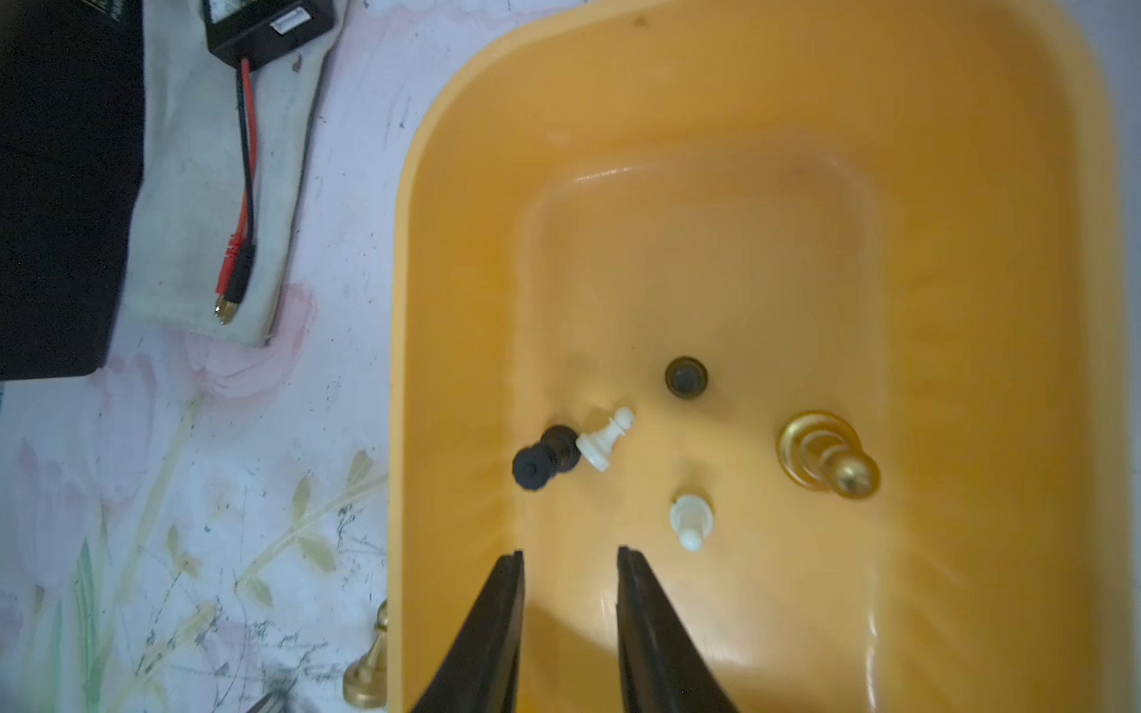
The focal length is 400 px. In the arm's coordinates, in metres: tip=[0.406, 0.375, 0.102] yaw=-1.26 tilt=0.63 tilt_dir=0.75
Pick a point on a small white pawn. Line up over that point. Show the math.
Small white pawn: at (596, 444)
Spot straight below the gripper: (617, 500)
Offset right in the picture ~ -0.006 m
Offset up in the picture ~ 0.022 m
Picture right, in the arm's axes = (cos(yaw), sin(yaw)) = (cos(-1.26), sin(-1.26)) = (0.306, -0.952)
Picture up, in the arm's axes = (-sin(yaw), cos(yaw)) = (0.952, 0.306)
Move = offset right * picture right + offset up * picture up = -0.006 * (0.306, -0.952) + 0.022 * (0.952, 0.306) = (0.019, 0.012) m
New position = tip + move = (0.406, 0.375) + (0.019, 0.012) = (0.425, 0.387) m
Length of the move = sqrt(0.019**2 + 0.012**2) = 0.022 m
Lined up to begin with (within 0.02 m)? 0.022 >= 0.02, so no
